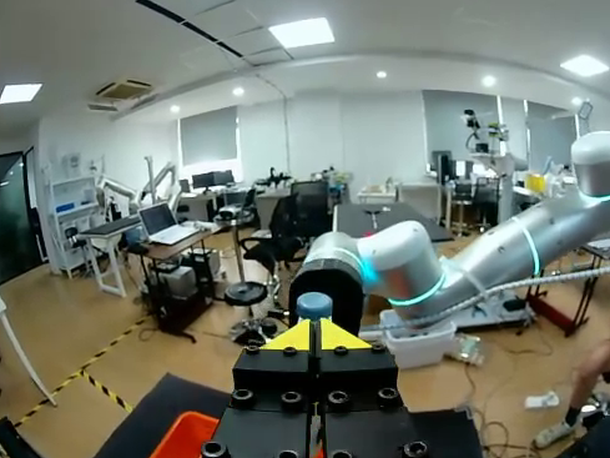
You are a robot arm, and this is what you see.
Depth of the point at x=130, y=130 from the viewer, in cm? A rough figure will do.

approx. 426 cm

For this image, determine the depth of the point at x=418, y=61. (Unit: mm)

approx. 2736 mm

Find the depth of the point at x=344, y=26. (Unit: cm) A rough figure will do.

approx. 212 cm

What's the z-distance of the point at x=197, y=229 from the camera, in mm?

approx. 2030 mm

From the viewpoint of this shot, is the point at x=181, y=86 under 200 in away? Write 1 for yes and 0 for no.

1

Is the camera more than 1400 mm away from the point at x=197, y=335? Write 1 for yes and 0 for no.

1

